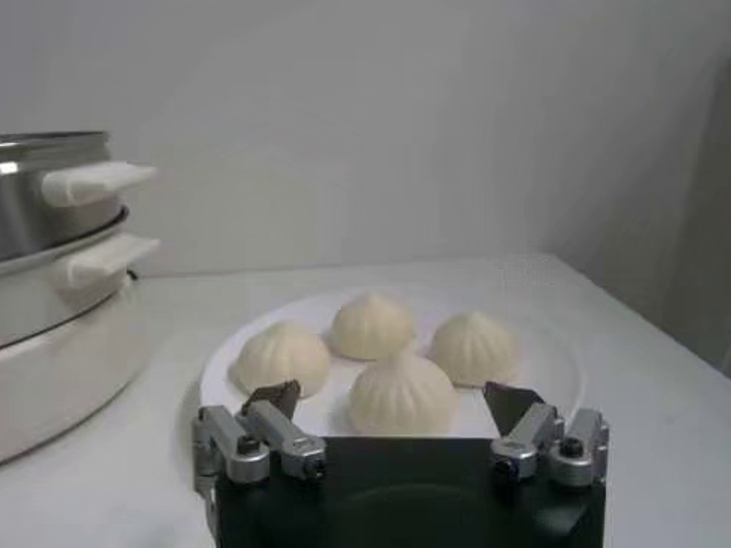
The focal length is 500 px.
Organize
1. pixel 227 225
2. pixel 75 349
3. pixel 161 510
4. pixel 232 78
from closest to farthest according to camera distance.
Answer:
pixel 161 510, pixel 75 349, pixel 232 78, pixel 227 225

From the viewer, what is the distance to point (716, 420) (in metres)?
0.34

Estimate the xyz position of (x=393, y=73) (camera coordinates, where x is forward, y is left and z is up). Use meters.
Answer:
(0.671, -0.038, 0.271)

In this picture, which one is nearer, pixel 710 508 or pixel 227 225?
pixel 710 508

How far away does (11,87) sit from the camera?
0.66 metres

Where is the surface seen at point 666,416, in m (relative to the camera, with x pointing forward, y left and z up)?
(0.353, -0.219, -0.103)

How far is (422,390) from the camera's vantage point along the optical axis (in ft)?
1.09

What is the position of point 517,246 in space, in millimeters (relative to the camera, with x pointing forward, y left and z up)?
(770, -238, 43)

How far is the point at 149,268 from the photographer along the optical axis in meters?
0.75

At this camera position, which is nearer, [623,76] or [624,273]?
[623,76]

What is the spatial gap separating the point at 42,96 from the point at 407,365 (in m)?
0.64

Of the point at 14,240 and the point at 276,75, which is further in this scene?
the point at 276,75

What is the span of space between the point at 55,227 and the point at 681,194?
32.37 inches

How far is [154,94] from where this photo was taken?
2.187ft

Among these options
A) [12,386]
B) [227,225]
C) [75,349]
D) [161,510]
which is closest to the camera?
[161,510]

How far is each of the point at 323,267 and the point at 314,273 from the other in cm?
3.3

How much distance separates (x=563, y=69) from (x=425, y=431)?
571mm

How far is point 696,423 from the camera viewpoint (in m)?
0.34

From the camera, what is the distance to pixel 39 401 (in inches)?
14.01

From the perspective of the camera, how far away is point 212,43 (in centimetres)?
64.7

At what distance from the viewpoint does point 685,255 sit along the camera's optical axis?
2.588ft

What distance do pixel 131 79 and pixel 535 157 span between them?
570 millimetres

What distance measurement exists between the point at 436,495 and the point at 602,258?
2.454ft
